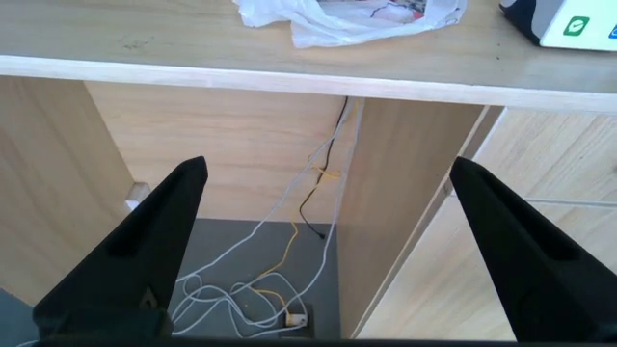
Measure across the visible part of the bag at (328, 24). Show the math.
Actual span ≈ 24.3 cm
Endpoints: (244, 24), (455, 24)
Span in pixels = 455 - 244 = 211 px
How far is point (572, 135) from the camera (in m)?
0.345
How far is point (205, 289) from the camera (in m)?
1.191
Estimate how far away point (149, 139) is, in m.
1.042
